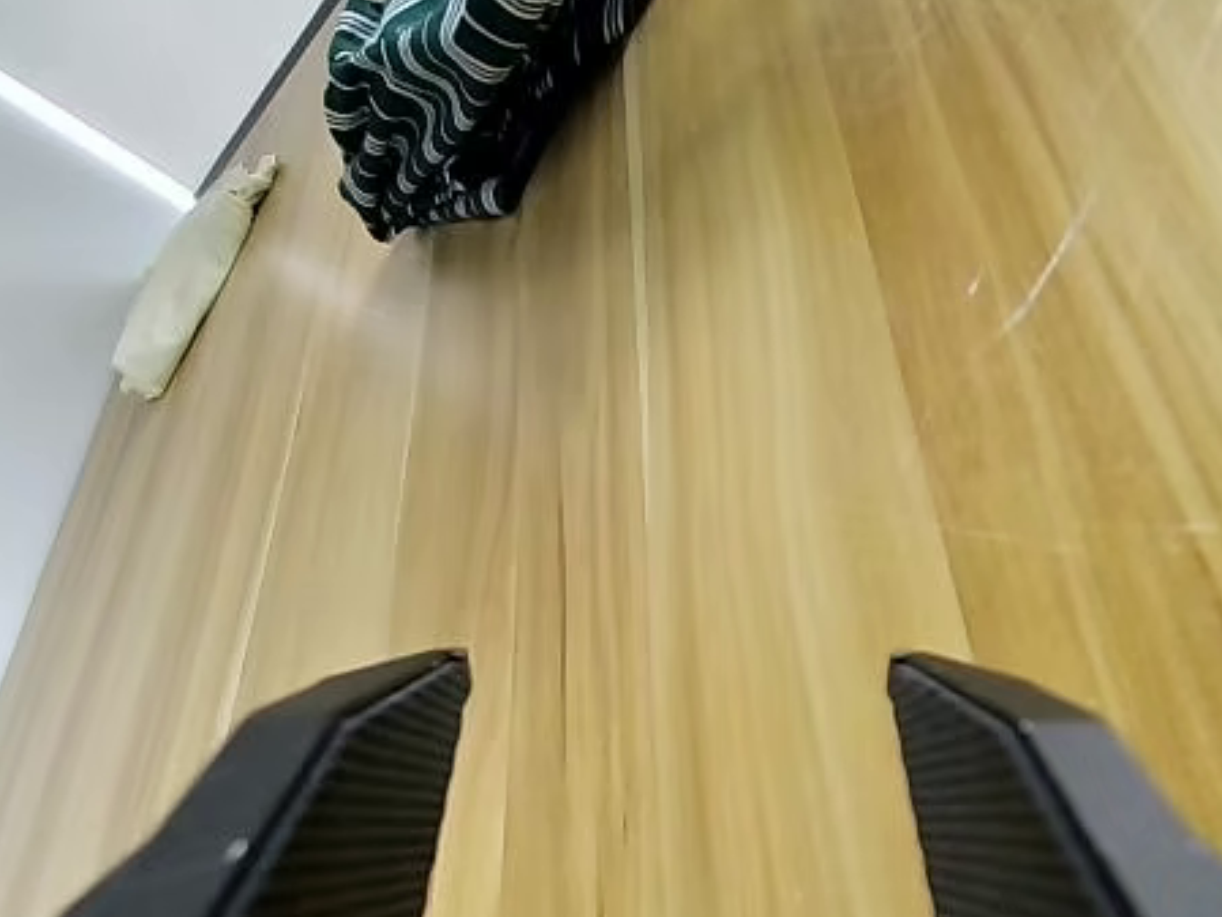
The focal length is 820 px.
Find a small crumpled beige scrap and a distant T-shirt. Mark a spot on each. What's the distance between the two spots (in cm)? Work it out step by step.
Small crumpled beige scrap: at (191, 278), depth ≈ 68.0 cm
Distant T-shirt: at (493, 20), depth ≈ 29.3 cm
Difference across the image ≈ 33.2 cm
Depth difference = 68.0 − 29.3 = 38.7 cm
Distance = √(difference across the image² + depth difference²) = √(33.2² + 38.7²) = 51.0 cm
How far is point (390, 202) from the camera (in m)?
0.391
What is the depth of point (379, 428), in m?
0.369
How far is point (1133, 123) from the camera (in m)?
0.167
